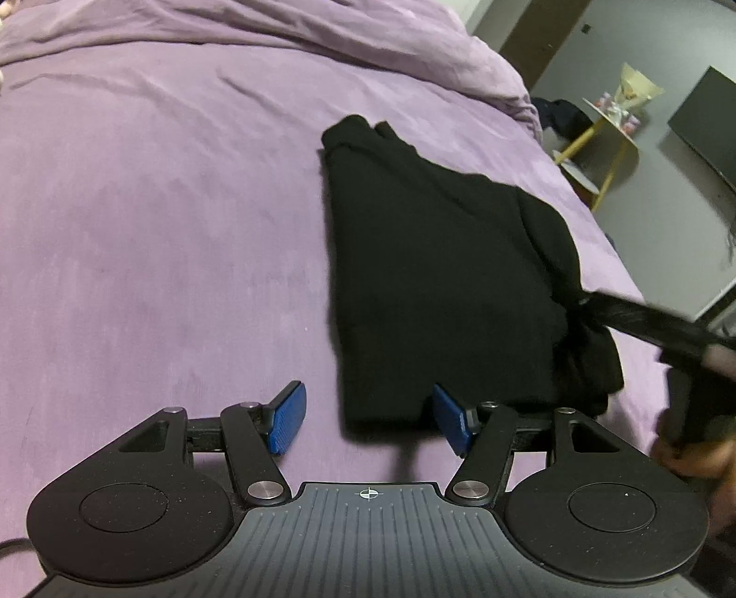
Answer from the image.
Let me know the depth of the rumpled purple duvet located at (x=343, y=39).
[A] 2.583 metres
[B] 0.551 metres
[C] 1.193 metres
B
The yellow-legged side table located at (x=582, y=142) and the black garment located at (x=436, y=276): which of them is farther from the lens?
[A] the black garment
[B] the yellow-legged side table
B
How far off is the purple bed sheet located at (x=157, y=229) from whoever took this picture?
[A] 0.099 metres
[B] 0.758 metres
[C] 0.385 metres
[D] 0.195 metres
D
Give me the depth of point (x=190, y=406).
[A] 0.385 metres
[B] 0.139 metres
[C] 0.640 metres
[D] 0.231 metres
B
What depth does the camera see point (x=423, y=251) at?
[A] 0.118 metres
[B] 0.392 metres
[C] 0.064 metres
[D] 0.215 metres
D
Compute the depth of point (x=309, y=148) in camera coordinates.
[A] 0.196 metres
[B] 0.313 metres
B
Estimate the camera's range to point (x=435, y=120).
[A] 0.500 metres
[B] 0.085 metres
[C] 0.278 metres
[D] 0.154 metres
A
Range to point (x=568, y=73)?
[A] 2.990 metres
[B] 4.417 metres
[C] 2.024 metres
C
